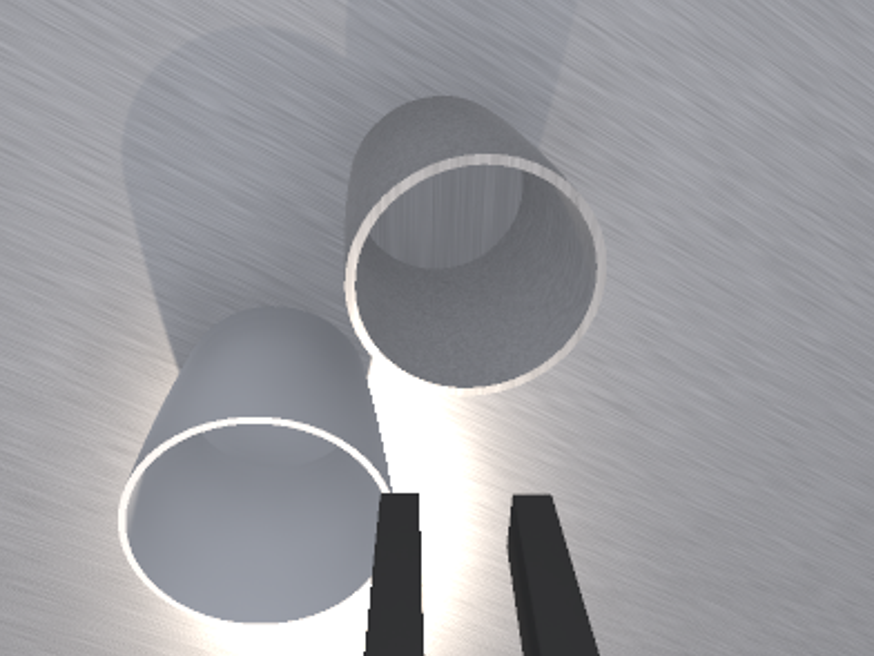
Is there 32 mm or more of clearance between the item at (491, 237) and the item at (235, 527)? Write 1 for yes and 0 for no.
0
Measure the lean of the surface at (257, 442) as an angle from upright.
90 deg.
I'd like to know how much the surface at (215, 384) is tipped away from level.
87 deg.
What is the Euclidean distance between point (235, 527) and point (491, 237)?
114 mm.
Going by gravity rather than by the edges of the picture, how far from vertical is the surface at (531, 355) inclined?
1 deg.
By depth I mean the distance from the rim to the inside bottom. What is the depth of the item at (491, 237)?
63 mm.
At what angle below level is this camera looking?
62 deg.
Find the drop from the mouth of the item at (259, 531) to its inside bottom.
61 mm.
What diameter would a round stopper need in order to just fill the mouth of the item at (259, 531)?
64 mm.
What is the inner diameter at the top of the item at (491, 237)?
51 mm.
